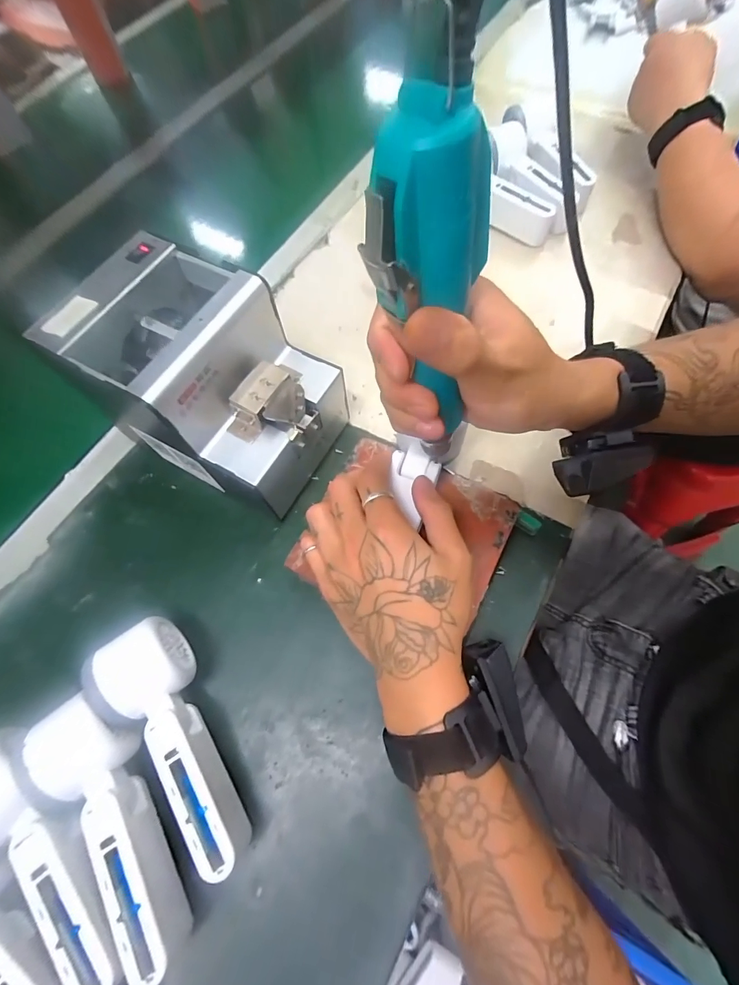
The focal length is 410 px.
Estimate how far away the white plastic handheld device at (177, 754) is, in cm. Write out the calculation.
Endpoints: (113, 639), (247, 846)
Physical size ~ 17.1 cm
Size in the image = sqrt((247 - 113)**2 + (846 - 639)**2) = 247 px
Depth = focal length * physical size / size in the image = 410 * 17.1 / 247 = 28.4 cm
